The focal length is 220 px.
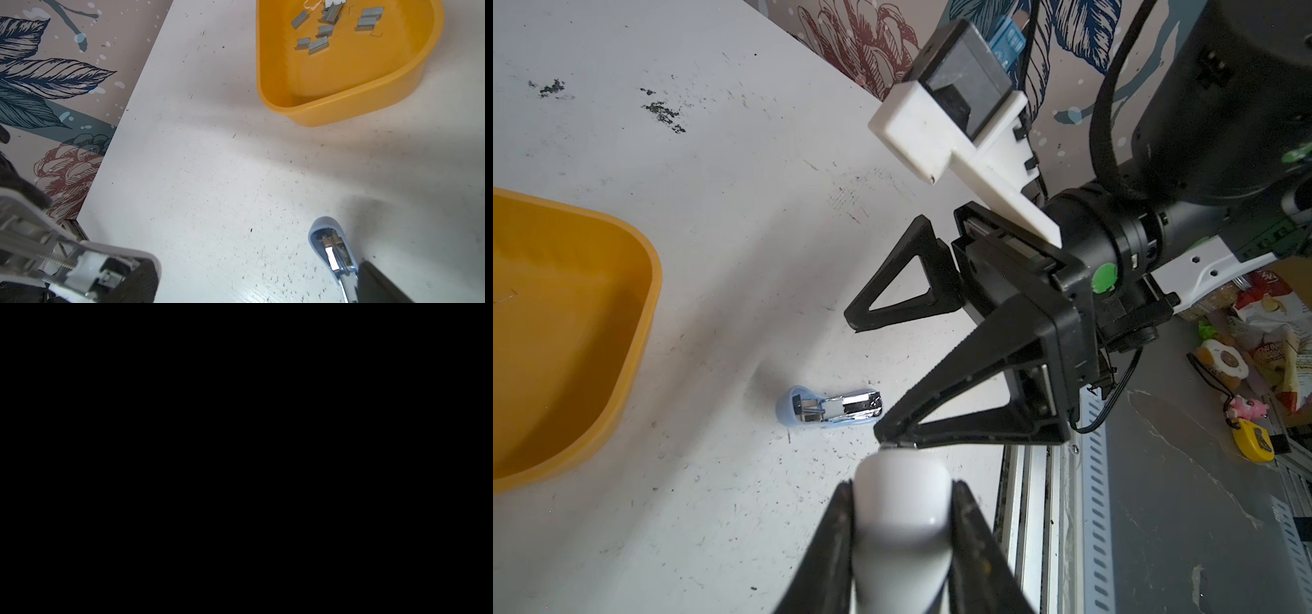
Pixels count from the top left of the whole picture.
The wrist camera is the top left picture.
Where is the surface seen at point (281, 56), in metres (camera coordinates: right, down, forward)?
(0.053, -0.122, 0.290)

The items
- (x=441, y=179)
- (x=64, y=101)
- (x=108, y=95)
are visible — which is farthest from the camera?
(x=108, y=95)

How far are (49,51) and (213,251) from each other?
60.7 centimetres

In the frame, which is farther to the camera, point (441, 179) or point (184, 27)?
point (184, 27)

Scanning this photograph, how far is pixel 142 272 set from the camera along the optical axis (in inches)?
3.49

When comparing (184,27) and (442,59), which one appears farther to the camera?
(184,27)

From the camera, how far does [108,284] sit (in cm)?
8.8

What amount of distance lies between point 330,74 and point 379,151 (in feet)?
0.36

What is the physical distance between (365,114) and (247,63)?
21.5 cm

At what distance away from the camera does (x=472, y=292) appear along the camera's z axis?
143mm

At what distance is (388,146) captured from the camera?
0.657ft

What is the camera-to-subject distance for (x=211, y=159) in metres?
0.35

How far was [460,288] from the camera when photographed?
0.15 metres

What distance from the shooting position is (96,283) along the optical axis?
0.09 meters

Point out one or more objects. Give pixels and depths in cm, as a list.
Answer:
- white stapler [49,249]: 8.4 cm
- tray [343,108]: 19.6 cm
- blue stapler [332,246]: 17.4 cm

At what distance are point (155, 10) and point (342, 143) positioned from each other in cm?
73.3

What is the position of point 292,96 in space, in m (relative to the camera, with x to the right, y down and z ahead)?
(0.067, -0.069, 0.280)

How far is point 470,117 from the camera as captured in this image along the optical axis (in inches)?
6.65
